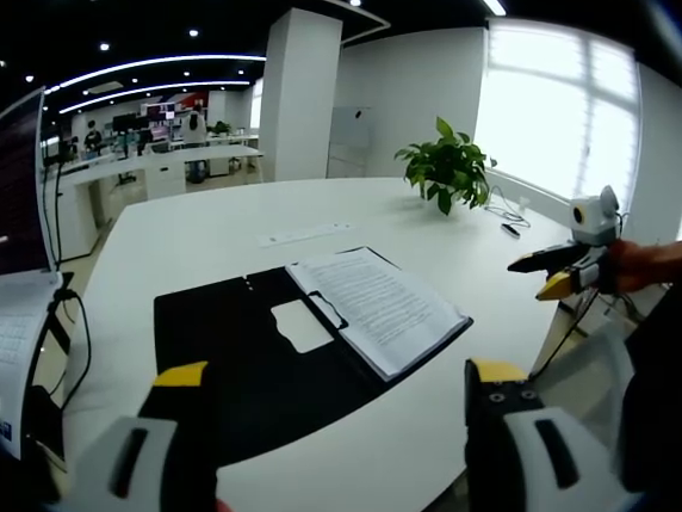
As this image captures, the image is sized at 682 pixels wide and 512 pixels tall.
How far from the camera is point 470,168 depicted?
2.766 feet

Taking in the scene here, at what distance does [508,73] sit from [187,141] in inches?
186.26

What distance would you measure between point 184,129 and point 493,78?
4.630 meters

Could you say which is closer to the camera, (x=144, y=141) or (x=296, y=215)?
(x=296, y=215)

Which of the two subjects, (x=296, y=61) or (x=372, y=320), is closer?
(x=372, y=320)

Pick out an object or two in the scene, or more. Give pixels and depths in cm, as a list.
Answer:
- pages (371,306): 41.3 cm
- folder (230,358): 29.6 cm

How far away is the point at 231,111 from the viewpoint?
20.876 ft

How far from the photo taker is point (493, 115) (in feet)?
6.183

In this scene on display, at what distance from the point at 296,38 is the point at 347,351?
10.375 feet

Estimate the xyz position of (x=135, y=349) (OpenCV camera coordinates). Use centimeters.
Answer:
(-30.7, 14.1, 26.2)

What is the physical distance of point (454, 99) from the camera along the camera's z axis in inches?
83.99

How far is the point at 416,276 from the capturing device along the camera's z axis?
53.2 cm

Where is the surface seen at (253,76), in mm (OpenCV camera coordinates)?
(-2600, -5293, 5740)

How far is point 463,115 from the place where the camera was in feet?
6.955

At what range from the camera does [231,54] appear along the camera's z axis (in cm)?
344.2

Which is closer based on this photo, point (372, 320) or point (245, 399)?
point (245, 399)

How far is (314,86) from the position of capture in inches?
98.37

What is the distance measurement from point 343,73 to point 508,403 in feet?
14.407
